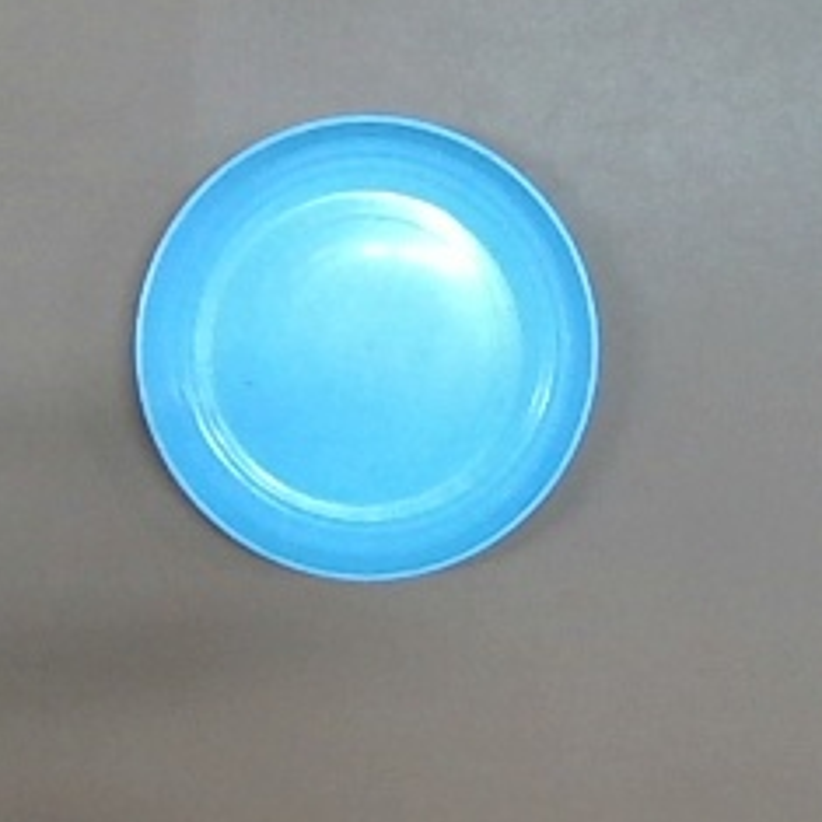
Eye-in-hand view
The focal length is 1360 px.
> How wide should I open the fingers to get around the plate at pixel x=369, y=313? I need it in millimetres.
Roughly 197 millimetres
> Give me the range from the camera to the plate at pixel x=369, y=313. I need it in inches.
Roughly 23.2 inches
